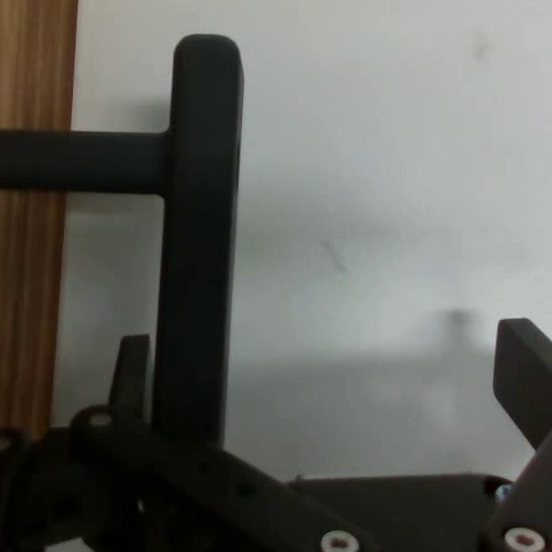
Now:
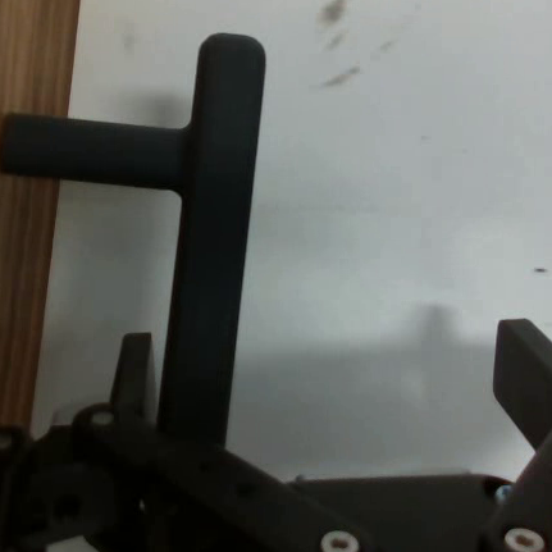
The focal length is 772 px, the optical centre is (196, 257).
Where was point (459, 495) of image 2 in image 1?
on the gripper
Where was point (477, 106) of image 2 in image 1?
out of view
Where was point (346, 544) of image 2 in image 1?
on the gripper
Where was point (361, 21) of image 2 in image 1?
out of view
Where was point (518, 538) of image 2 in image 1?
on the gripper
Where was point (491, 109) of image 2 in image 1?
out of view
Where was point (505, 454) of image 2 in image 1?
out of view
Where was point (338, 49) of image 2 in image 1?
out of view
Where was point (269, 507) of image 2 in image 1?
on the gripper
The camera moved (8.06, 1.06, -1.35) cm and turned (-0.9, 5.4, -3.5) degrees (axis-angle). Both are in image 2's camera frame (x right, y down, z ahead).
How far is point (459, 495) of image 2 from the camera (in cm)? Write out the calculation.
In image 1: it moves with the camera, so can't triangulate
Estimated depth: about 11.2 cm
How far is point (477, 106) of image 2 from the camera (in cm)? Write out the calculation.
In image 1: out of view, so can't triangulate
Estimated depth: about 21.9 cm
